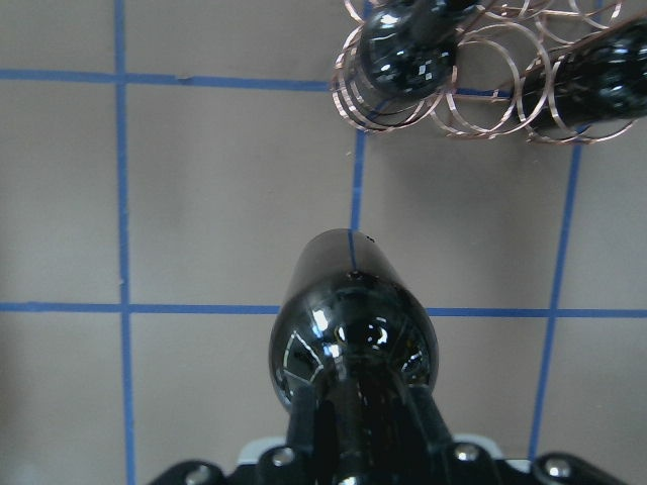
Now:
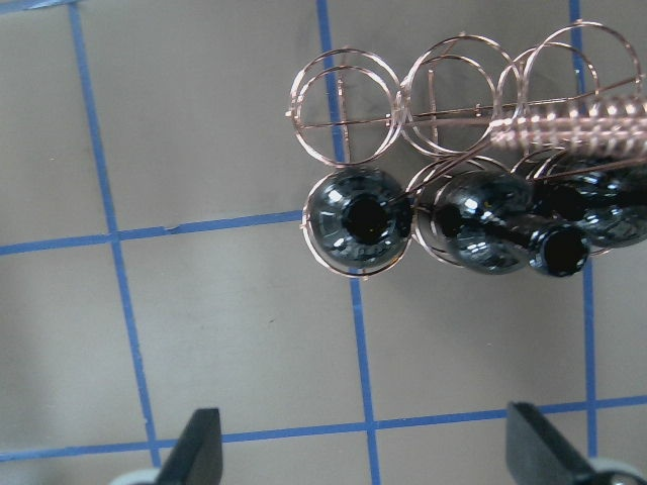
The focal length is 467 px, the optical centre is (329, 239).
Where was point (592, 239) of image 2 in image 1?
[608, 108]
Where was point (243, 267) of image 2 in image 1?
[250, 132]
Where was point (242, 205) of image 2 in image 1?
[259, 67]
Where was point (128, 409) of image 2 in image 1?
[105, 267]
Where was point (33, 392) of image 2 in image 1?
[0, 236]
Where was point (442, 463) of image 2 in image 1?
hidden
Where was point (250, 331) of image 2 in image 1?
[247, 200]
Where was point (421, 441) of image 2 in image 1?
hidden
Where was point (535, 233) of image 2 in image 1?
moved
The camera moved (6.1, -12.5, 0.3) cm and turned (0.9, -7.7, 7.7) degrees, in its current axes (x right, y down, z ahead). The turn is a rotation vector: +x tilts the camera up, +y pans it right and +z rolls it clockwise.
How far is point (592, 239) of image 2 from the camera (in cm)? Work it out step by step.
Same point in image 1: (608, 108)
Lens distortion: small
Corrected for the turn = (608, 108) rotated by (-0.9, 7.7, -7.7) degrees = (677, 60)
Disparity in y = 60 - 239 = -179 px
Pixels from centre = 60 - 239 = -179 px
Depth = (focal length * move down - pixels from centre * move ahead) / disparity = (467 * (-12.5) - (-179) * 0.3) / (-179) = (-5837.5 - (-53.7)) / (-179) = -5783.8 / (-179) = 32.3 cm
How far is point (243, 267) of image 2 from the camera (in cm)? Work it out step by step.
Same point in image 1: (250, 132)
Lens distortion: small
Corrected for the turn = (250, 132) rotated by (-0.9, 7.7, -7.7) degrees = (301, 148)
Disparity in y = 148 - 267 = -119 px
Pixels from centre = 148 - 239 = -91 px
Depth = (focal length * move down - pixels from centre * move ahead) / disparity = (467 * (-12.5) - (-91) * 0.3) / (-119) = (-5837.5 - (-27.3)) / (-119) = -5810.2 / (-119) = 48.8 cm
